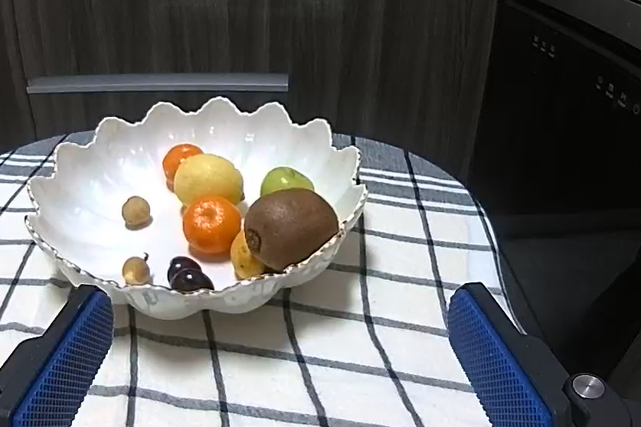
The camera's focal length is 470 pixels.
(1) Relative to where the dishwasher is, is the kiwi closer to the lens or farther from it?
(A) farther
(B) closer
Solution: (B)
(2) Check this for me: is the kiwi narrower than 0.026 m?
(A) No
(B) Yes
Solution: (A)
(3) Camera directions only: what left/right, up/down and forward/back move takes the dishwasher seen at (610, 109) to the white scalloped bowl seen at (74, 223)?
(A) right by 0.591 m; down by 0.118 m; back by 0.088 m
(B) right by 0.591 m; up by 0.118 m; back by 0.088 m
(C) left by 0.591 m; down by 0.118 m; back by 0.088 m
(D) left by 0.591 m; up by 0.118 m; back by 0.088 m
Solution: (C)
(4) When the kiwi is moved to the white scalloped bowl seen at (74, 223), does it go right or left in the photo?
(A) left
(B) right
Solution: (A)
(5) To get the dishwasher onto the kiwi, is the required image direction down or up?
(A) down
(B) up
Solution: (A)
